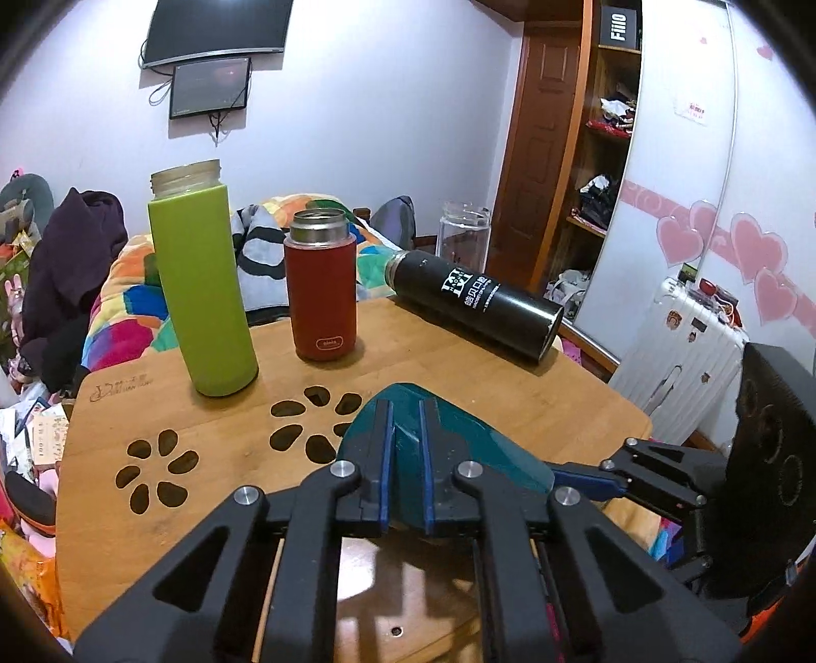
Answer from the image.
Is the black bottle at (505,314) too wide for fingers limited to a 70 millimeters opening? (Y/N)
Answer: N.
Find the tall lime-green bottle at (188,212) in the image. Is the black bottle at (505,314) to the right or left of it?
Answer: Right.
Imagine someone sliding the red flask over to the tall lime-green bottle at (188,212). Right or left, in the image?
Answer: Left.
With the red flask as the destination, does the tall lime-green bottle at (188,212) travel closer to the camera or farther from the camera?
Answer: Farther.
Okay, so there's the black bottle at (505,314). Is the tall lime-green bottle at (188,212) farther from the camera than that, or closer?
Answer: Closer.
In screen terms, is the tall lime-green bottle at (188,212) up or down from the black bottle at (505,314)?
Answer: Up.
